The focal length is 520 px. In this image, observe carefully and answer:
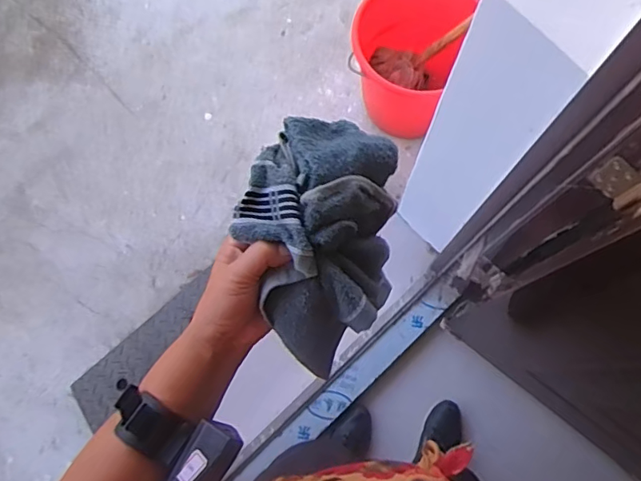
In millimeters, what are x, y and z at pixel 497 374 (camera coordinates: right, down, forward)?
(453, 342, 1329)

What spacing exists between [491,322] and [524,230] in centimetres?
57.7

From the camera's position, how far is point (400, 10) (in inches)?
57.31

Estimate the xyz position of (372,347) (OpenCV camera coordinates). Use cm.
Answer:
(13.0, 27.1, 131.2)

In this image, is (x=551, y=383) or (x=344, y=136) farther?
(x=551, y=383)

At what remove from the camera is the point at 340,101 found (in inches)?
65.78

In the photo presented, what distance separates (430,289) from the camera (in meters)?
1.348

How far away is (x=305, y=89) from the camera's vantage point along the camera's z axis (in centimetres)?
168.0

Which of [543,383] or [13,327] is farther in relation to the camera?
[13,327]

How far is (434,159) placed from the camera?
104.4 cm

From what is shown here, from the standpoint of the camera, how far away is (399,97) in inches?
57.74

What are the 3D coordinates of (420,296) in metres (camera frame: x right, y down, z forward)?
(0.257, 0.145, 1.342)

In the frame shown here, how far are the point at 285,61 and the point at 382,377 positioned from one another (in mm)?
1048

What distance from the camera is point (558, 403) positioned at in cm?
128.2

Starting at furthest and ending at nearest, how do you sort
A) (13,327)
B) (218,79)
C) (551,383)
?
(218,79)
(13,327)
(551,383)

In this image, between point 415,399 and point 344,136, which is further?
point 415,399

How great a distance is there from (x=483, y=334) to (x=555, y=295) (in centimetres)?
20.0

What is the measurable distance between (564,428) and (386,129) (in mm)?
957

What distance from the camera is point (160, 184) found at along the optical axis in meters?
1.577

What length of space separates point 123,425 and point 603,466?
123.3 cm

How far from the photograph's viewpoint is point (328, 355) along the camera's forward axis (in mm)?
465

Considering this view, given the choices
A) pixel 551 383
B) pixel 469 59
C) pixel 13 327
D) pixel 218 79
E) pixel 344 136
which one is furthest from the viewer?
pixel 218 79

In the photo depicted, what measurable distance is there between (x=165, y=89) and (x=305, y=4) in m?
0.560
